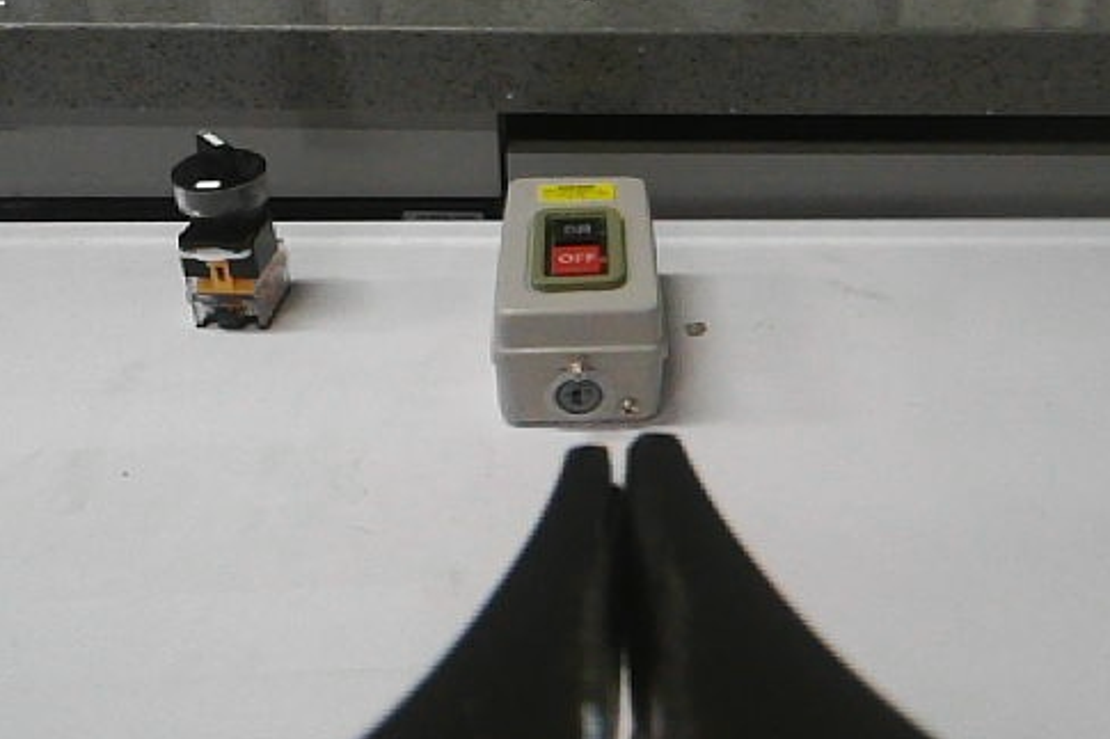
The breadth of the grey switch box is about 5.6 cm.
